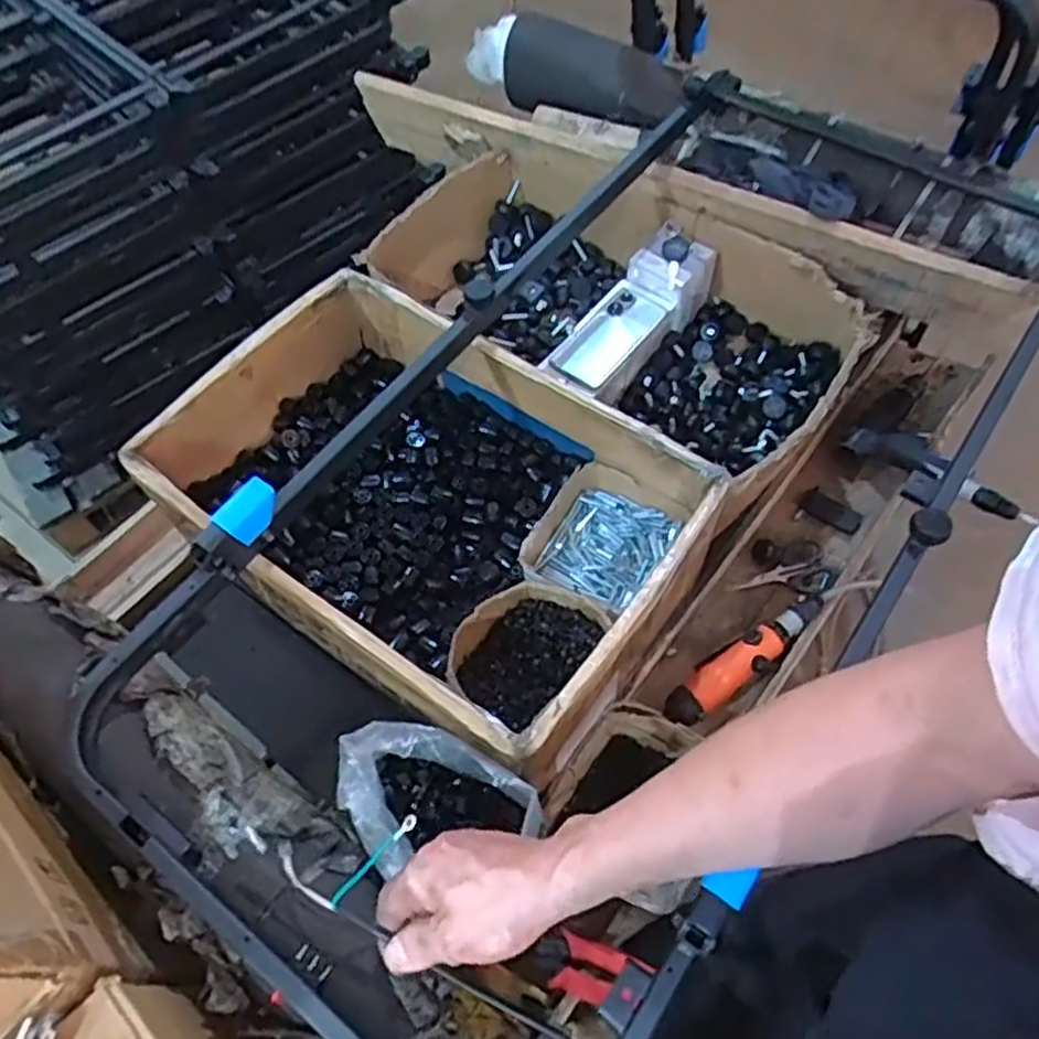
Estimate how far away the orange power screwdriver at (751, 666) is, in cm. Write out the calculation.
Opposite edges: (664, 716), (823, 601)
True size across the view ≈ 21.2 cm
Size in pixels = √((823 - 664)² + (716 - 601)²) = 196 px
Focal length ≈ 800 px
Depth = focal length · true size / size in pixels = 800 · 21.2 / 196 = 86.5 cm
